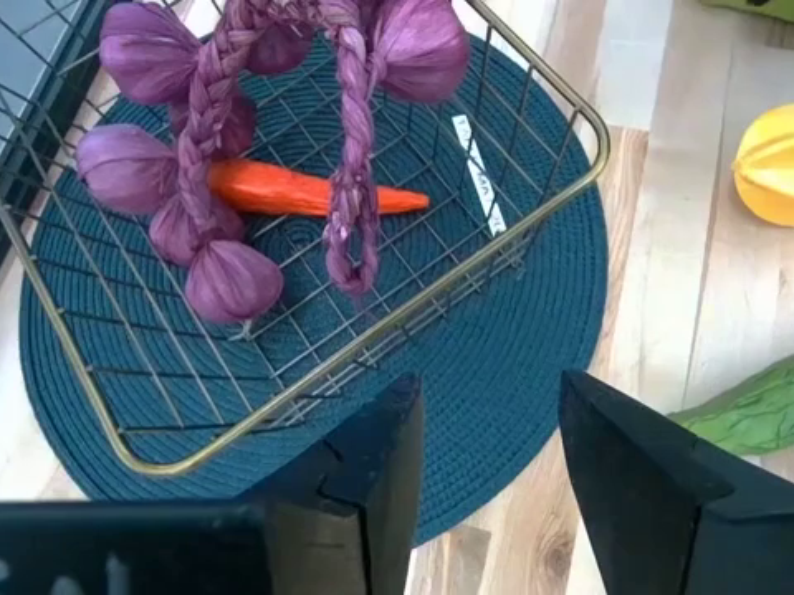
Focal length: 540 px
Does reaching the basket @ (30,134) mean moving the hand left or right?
left
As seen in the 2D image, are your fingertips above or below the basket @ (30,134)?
Below
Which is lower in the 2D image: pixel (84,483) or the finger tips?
Pixel (84,483)
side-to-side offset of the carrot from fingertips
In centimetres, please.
left by 12.3
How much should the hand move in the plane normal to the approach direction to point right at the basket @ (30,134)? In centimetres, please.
left by 29.8 and up by 3.9
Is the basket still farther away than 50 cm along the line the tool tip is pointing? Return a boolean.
False
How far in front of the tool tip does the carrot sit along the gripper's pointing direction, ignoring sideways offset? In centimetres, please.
23.6
